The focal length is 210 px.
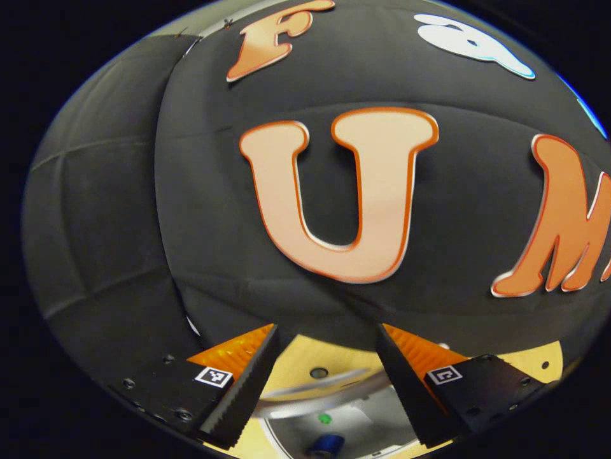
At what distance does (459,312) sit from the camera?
0.25m

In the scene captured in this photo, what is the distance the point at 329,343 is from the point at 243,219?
40.7 centimetres

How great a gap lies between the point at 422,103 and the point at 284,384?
718 mm

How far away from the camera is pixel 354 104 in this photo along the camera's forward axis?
217mm

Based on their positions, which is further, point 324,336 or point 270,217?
point 324,336

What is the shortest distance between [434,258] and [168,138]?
2.055ft

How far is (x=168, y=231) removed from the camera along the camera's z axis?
0.46 m

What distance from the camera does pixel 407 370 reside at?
7.0 centimetres

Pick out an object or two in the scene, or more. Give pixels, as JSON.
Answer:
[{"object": "bin", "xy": [331, 421]}]

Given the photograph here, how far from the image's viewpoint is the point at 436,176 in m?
0.21

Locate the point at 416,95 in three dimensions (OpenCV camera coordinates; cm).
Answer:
(13.2, -19.4, 17.3)

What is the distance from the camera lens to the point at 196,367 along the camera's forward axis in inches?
2.62

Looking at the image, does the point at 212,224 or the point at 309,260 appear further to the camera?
the point at 212,224

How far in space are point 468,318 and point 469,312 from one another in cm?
2.1

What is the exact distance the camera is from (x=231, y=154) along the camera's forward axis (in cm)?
35.0

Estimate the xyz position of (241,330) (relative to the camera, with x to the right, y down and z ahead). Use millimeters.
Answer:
(-216, 367, 565)

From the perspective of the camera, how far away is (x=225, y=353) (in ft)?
0.31
